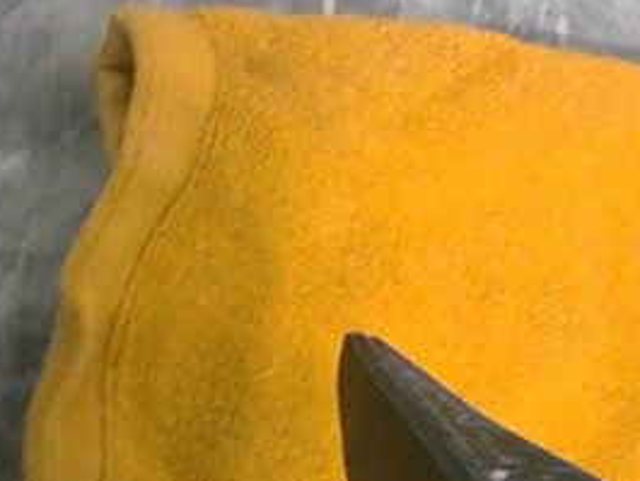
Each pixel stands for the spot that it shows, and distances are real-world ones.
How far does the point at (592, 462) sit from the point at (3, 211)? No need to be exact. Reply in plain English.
I get 14 cm.
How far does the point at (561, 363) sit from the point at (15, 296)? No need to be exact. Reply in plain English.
I get 12 cm.
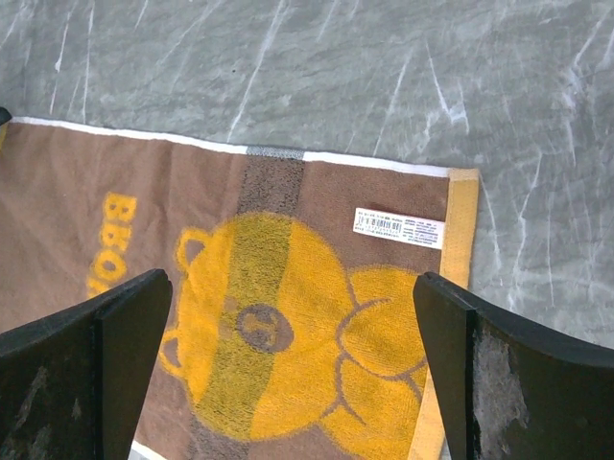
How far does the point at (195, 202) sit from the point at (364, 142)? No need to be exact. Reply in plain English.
I get 14 cm.
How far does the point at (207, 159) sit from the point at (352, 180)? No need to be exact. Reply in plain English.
I get 12 cm.
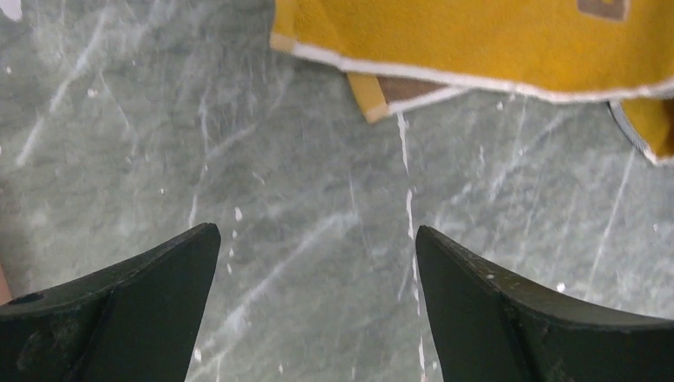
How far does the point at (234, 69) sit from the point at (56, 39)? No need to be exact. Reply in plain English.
I get 8 cm.
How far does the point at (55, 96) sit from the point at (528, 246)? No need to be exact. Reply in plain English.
I get 29 cm.
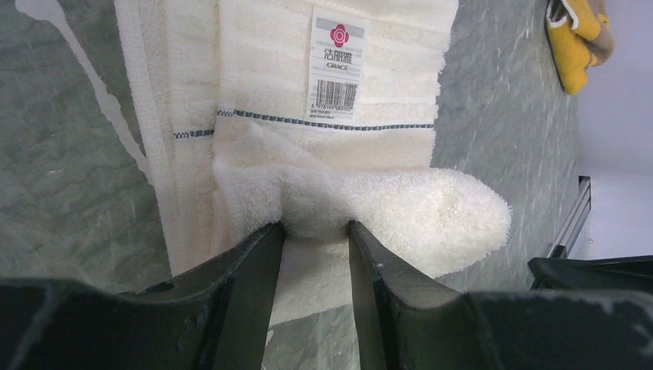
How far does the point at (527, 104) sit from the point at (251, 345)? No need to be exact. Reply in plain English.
I get 40 cm.
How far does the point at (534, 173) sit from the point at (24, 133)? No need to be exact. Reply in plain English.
I get 48 cm.
